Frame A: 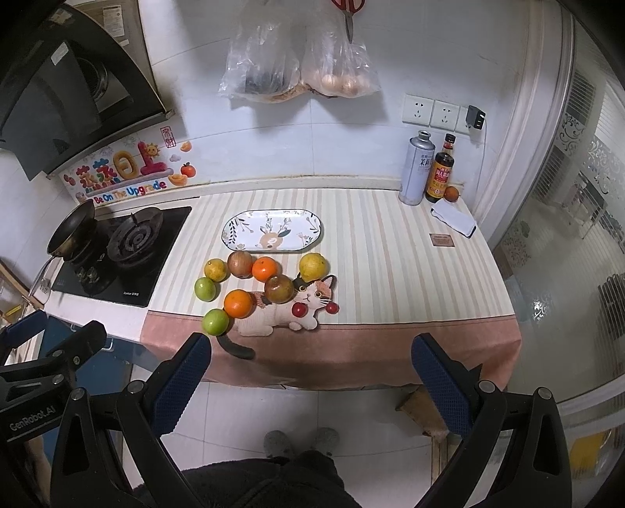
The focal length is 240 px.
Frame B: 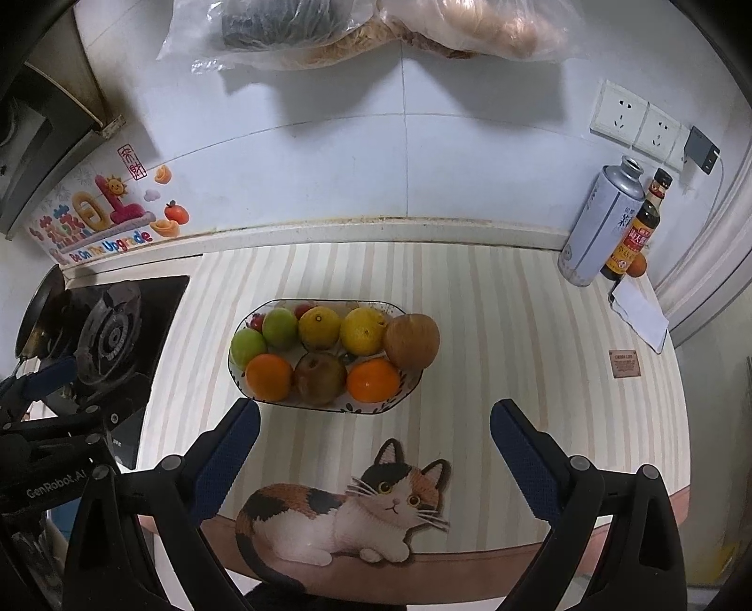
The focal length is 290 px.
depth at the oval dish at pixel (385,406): 34 cm
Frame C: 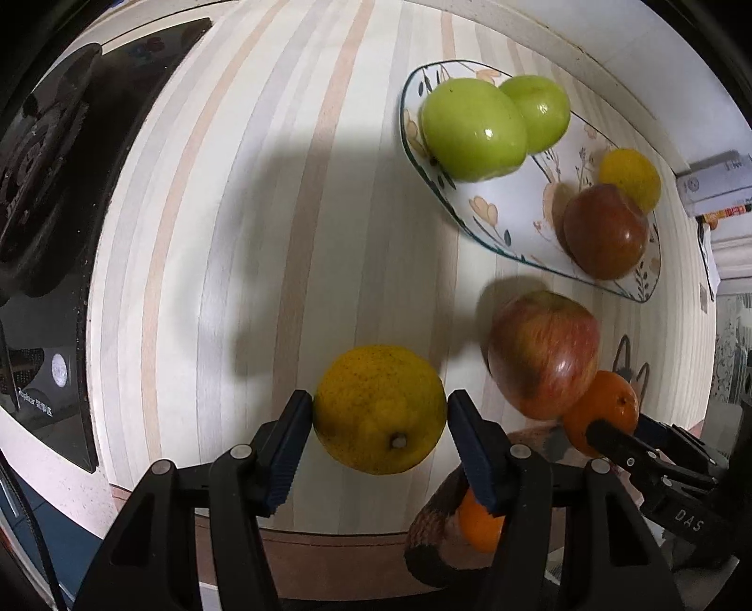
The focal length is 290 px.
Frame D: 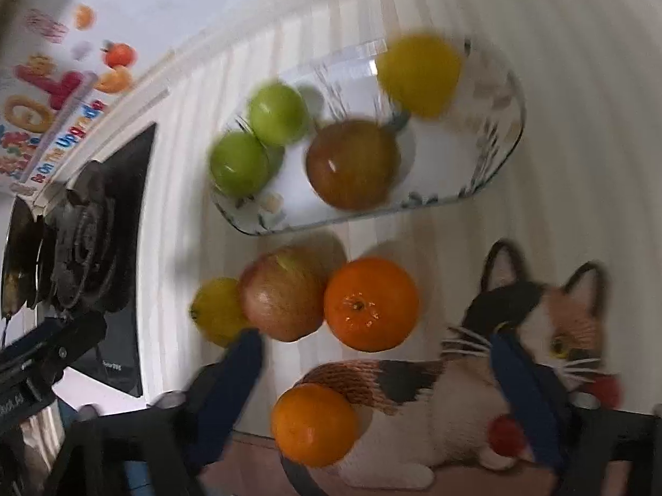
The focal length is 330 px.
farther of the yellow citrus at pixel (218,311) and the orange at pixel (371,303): the yellow citrus
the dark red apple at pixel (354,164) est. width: 6 cm
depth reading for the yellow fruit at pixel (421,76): 20 cm
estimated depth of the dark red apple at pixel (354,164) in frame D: 20 cm
